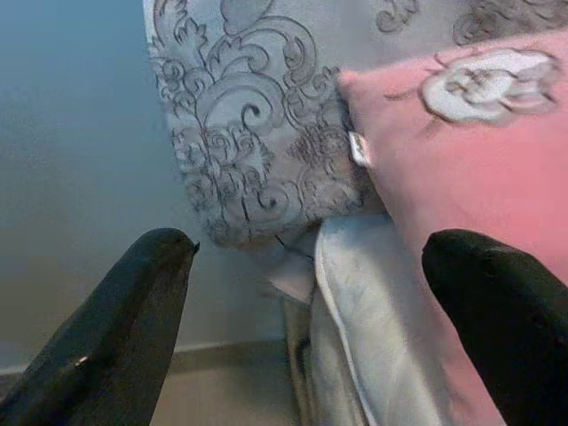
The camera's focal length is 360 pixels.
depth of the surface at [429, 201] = 0.26 m
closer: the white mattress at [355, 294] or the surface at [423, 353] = the surface at [423, 353]
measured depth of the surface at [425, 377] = 0.28 m
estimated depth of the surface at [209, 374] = 0.88 m
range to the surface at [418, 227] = 0.26 m
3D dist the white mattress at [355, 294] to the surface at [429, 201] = 0.15 m
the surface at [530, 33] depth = 0.37 m
